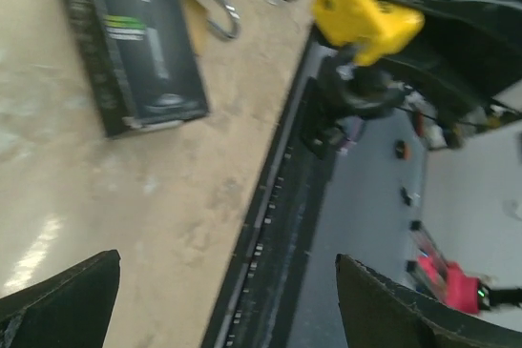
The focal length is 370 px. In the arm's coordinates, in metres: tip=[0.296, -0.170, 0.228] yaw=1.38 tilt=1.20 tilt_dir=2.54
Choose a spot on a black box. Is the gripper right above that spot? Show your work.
Black box: at (127, 19)
Where the gripper would land: (37, 265)
Error right in the image ~ 0.034 m
Error up in the image ~ 0.210 m
Image right, in the arm's axes = (cos(yaw), sin(yaw)) = (cos(1.38), sin(1.38)) = (0.190, 0.982)
Image up, in the arm's axes = (-sin(yaw), cos(yaw)) = (-0.982, 0.190)
Move = error right * image right + error up * image up = 0.034 * (0.190, 0.982) + 0.210 * (-0.982, 0.190) = (-0.200, 0.073) m
New position = tip + move = (0.296, -0.170) + (-0.200, 0.073) = (0.096, -0.097) m
Length of the move = sqrt((-0.200)**2 + 0.073**2) = 0.213 m
Lined up (within 0.02 m)? 0.213 >= 0.02, so no
